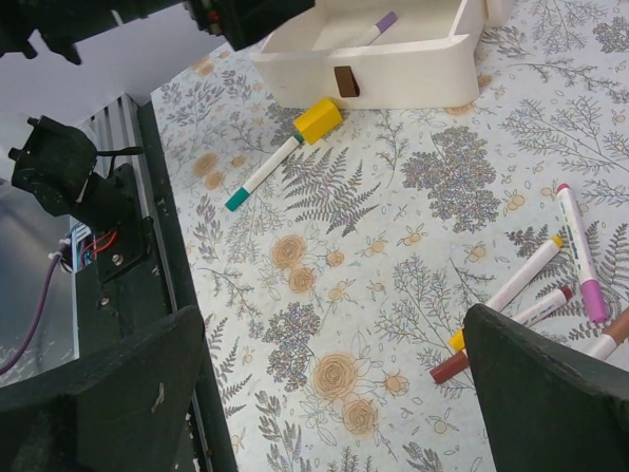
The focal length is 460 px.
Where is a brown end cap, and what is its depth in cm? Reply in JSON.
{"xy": [628, 321], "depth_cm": 31.6}
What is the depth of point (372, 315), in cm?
40.5
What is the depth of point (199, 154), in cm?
62.5
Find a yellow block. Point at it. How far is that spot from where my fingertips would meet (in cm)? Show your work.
Where the fingertips would meet: pixel (333, 315), depth: about 14.9 cm
Yellow block: pixel (320, 118), depth: about 52.8 cm
Forward = object depth - fingertip depth = 52.8 - 14.9 = 37.9 cm
Right of the fingertips: about -1.7 cm
Down from the fingertips: about -18.0 cm
Distance = sqrt(forward^2 + right^2 + down^2) = sqrt(37.9^2 + (-1.7)^2 + (-18.0)^2) = 42.0 cm
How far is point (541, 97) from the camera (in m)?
0.450
